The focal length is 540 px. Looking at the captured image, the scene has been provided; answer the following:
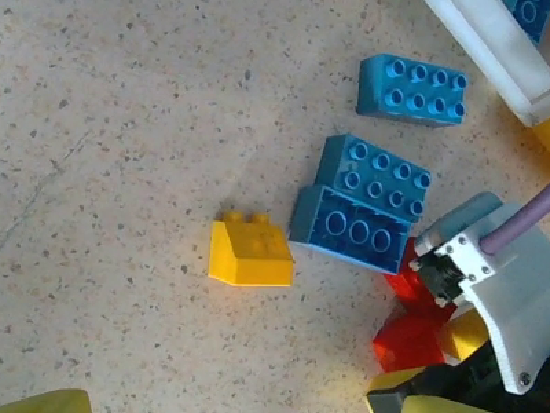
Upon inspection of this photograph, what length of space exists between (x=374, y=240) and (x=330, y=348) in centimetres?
6.9

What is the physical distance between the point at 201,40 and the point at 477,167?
20.5 cm

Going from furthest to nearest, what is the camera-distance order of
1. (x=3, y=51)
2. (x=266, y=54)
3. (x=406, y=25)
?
(x=406, y=25) > (x=266, y=54) > (x=3, y=51)

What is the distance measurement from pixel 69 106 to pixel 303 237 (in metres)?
0.130

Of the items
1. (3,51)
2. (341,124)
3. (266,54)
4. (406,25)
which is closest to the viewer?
(3,51)

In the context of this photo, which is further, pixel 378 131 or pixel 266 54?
pixel 378 131

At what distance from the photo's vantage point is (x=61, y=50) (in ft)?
0.773

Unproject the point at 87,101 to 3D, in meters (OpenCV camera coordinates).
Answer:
(-0.086, -0.048, 0.242)

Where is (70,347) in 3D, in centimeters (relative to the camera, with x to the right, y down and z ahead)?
(-9.5, 6.5, 24.0)

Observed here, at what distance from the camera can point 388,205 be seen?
0.302 meters

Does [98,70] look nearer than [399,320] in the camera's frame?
Yes

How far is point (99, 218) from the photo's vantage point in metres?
0.246

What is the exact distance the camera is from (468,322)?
31.4 centimetres

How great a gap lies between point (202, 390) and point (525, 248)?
16.8 cm

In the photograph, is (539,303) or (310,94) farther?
(310,94)

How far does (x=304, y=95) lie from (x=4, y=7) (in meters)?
0.154

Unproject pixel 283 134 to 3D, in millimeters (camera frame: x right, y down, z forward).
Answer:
(5, -39, 293)

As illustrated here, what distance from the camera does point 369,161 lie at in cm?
29.7

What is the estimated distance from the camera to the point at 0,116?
0.734 feet

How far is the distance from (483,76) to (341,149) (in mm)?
139

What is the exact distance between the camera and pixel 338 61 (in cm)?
30.9

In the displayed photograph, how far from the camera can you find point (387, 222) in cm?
30.7

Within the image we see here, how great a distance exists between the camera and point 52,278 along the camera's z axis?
9.27 inches
